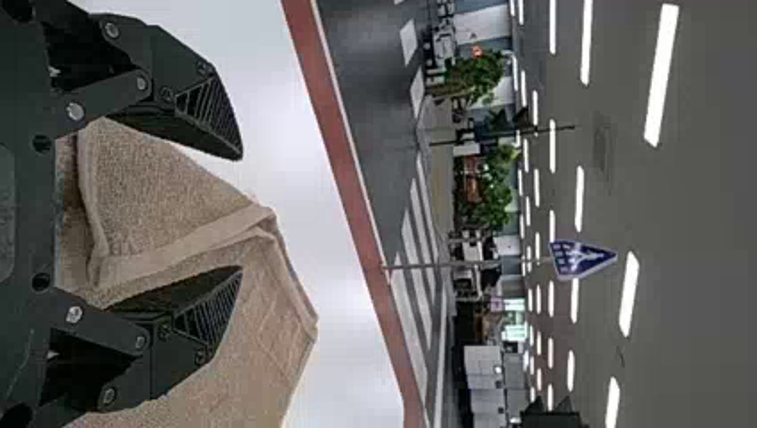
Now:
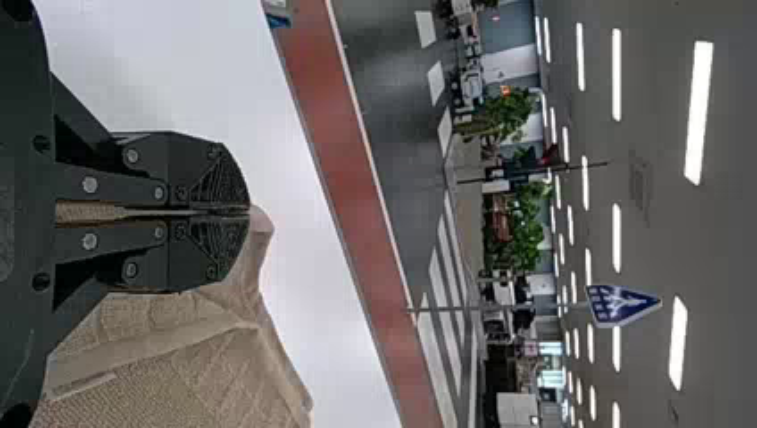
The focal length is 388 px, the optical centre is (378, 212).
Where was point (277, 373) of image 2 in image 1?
[289, 284]
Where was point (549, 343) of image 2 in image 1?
[513, 300]
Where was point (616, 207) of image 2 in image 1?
[580, 169]
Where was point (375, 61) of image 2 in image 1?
[349, 16]
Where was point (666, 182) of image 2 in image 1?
[627, 146]
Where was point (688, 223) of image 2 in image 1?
[645, 184]
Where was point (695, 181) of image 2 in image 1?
[653, 143]
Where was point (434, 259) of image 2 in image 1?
[407, 220]
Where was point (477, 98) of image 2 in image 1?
[449, 60]
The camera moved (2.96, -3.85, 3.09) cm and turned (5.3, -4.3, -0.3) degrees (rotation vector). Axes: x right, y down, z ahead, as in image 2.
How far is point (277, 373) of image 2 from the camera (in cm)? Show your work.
In image 1: (289, 284)
Lens distortion: small
With the camera's turn undone = (289, 284) rotated by (-5.3, 4.3, 0.3) degrees = (317, 320)
Parallax in y = 320 − 373 = -53 px
Pixels from centre = 320 − 212 = 108 px
Depth = (focal length × move down − pixels from centre × move ahead) / parallax = (388 × (-3.85) − 108 × 3.09) / (-53) = (-1493.8 − 333.72) / (-53) = -1827.52 / (-53) = 34.5 cm
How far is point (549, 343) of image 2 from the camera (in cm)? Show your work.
In image 1: (513, 300)
Lens distortion: small
With the camera's turn undone = (513, 300) rotated by (-5.3, 4.3, 0.3) degrees = (550, 343)
Parallax in x = 550 − 549 = 1 px, too small to triangulate
Depth ≈ 1027.0 cm
